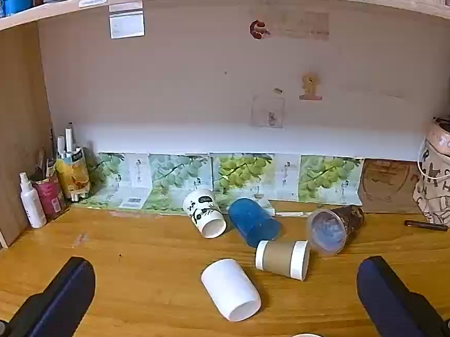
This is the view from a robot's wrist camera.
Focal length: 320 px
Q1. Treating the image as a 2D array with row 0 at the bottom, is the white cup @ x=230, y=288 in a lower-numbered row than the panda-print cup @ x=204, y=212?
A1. yes

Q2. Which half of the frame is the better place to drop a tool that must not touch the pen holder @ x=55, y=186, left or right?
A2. right

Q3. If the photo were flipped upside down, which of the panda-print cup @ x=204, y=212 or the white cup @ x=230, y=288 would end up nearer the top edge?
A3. the white cup

